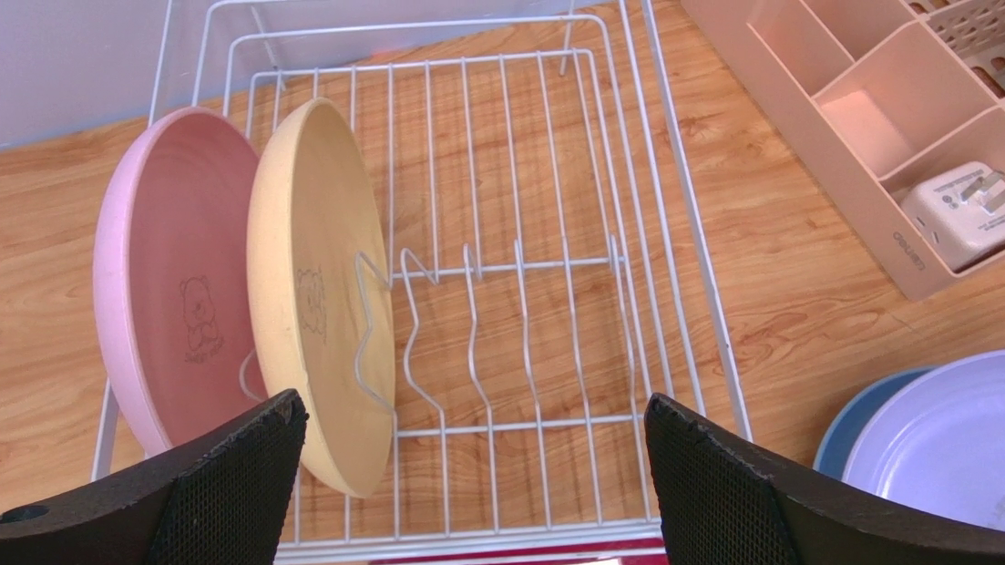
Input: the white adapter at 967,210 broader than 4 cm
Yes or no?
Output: yes
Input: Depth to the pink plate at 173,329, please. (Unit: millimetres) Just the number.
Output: 279
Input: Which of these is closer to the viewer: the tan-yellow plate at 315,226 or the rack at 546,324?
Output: tan-yellow plate
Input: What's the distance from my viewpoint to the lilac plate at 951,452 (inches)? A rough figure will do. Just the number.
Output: 14
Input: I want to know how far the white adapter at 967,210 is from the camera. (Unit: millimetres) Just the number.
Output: 376
